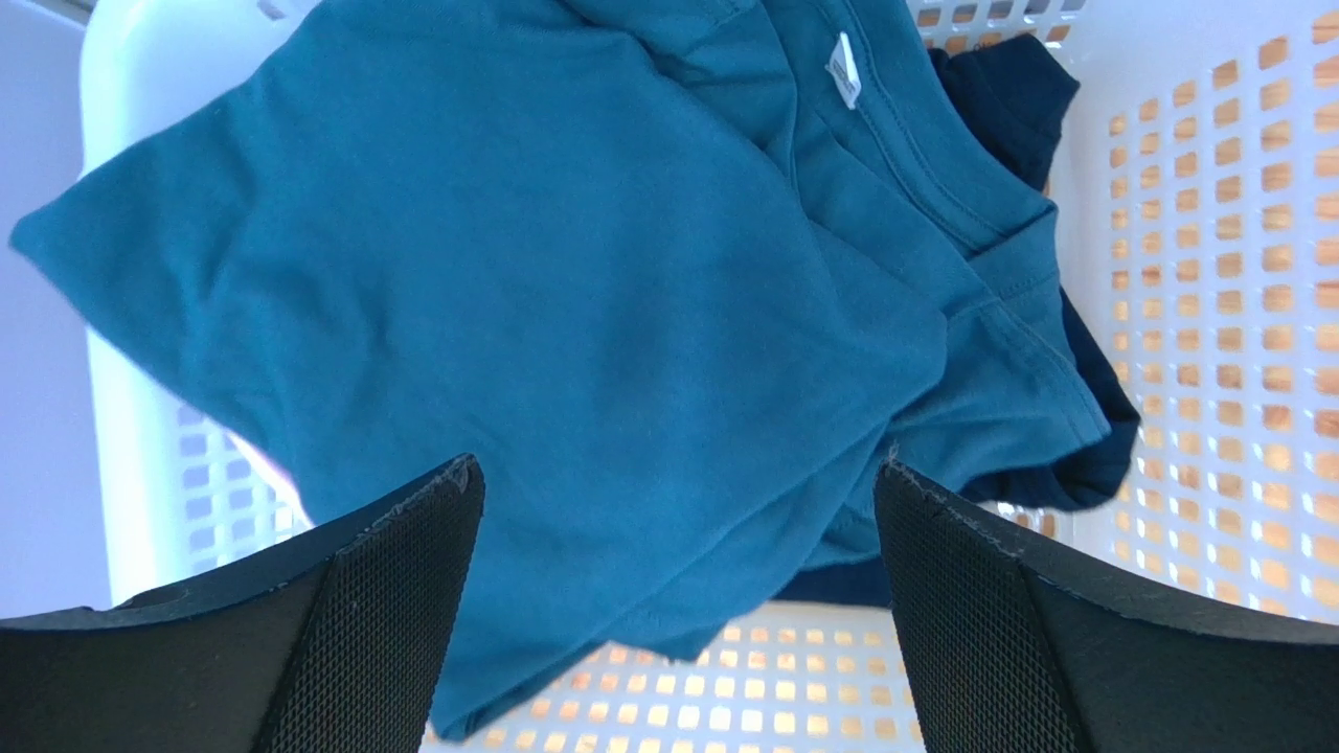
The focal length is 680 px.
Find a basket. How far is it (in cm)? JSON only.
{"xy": [1210, 235], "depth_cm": 20.0}
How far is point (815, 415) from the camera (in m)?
0.230
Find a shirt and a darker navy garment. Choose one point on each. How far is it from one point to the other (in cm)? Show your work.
Shirt: at (676, 472), depth ~ 23.3 cm
Darker navy garment: at (1006, 78), depth ~ 22.8 cm
Offset in the image plane ~ 17.4 cm
Depth offset = 23.3 - 22.8 = 0.5 cm
Total distance = sqrt(offset in the image plane**2 + depth offset**2) = sqrt(17.4**2 + 0.5**2) = 17.4 cm
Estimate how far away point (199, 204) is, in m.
0.208
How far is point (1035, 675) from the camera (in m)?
0.080
